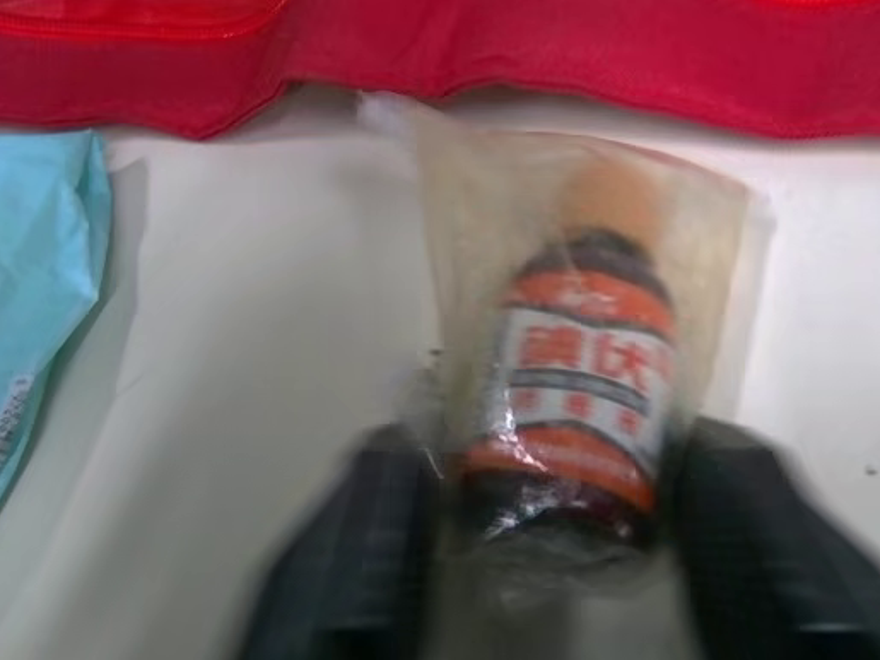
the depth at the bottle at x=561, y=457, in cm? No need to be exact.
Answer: 8
